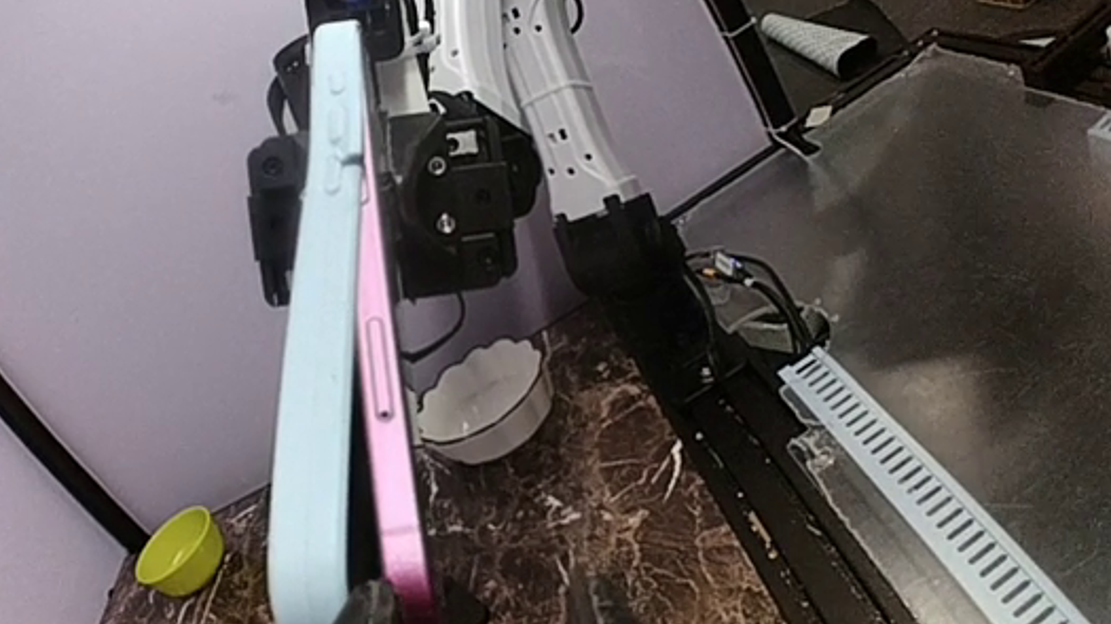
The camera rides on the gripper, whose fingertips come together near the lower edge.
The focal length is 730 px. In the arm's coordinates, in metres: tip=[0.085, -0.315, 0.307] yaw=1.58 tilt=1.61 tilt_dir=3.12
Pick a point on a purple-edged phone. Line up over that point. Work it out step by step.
Purple-edged phone: pixel (407, 570)
Where the gripper would land: below the image
Error right in the image ≈ -0.007 m
Error up in the image ≈ 0.004 m
Image right, in the arm's axes = (cos(yaw), sin(yaw)) = (cos(1.58), sin(1.58)) = (-0.009, 1.000)
Image up, in the arm's axes = (-sin(yaw), cos(yaw)) = (-1.000, -0.009)
Move = error right × image right + error up × image up = -0.007 × (-0.009, 1.000) + 0.004 × (-1.000, -0.009) = (-0.004, -0.007) m
Goal = tip + move = (0.085, -0.315) + (-0.004, -0.007) = (0.081, -0.322) m
Distance to move = √((-0.004)² + (-0.007)²) = 0.008 m
Lined up before moving (within 0.02 m)? 0.008 < 0.02, so yes
